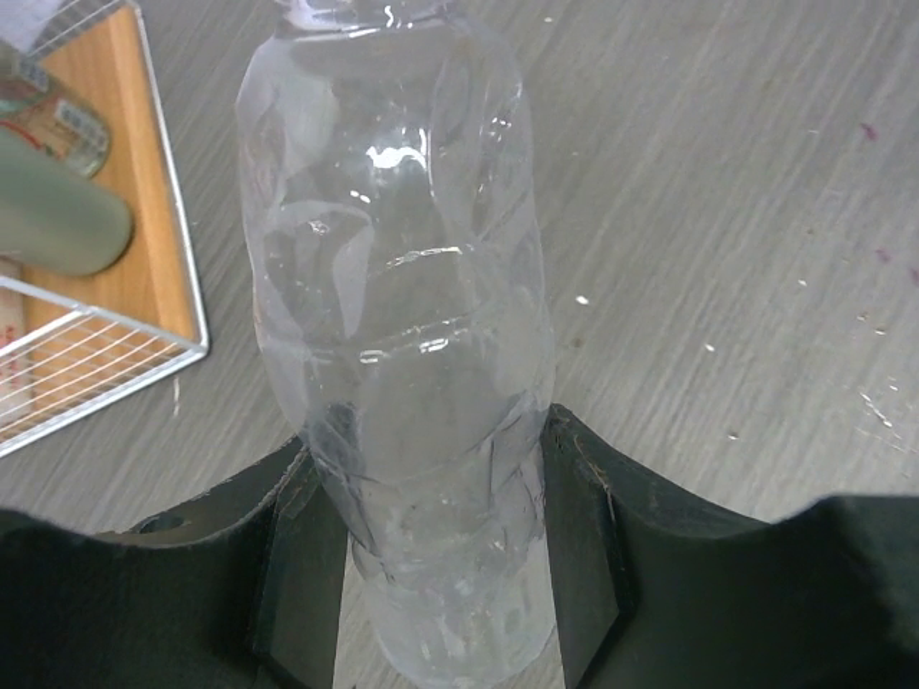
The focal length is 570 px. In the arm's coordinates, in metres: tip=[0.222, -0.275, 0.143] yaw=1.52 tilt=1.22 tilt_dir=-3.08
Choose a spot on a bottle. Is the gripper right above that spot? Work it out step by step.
Bottle: at (404, 329)
Spot straight below the gripper: (448, 416)
Error right in the image ~ 0.011 m (measured parallel to the ground, though from here the point appears left of the landing spot)
Error up in the image ~ 0.003 m
Image right, in the arm's axes = (cos(yaw), sin(yaw)) = (cos(1.52), sin(1.52)) = (0.051, 0.999)
Image up, in the arm's axes = (-sin(yaw), cos(yaw)) = (-0.999, 0.051)
Move = error right * image right + error up * image up = 0.011 * (0.051, 0.999) + 0.003 * (-0.999, 0.051) = (-0.002, 0.011) m
Target = tip + move = (0.222, -0.275) + (-0.002, 0.011) = (0.220, -0.264) m
Length of the move = sqrt((-0.002)**2 + 0.011**2) = 0.011 m
Lined up (within 0.02 m)? 0.011 < 0.02, so yes
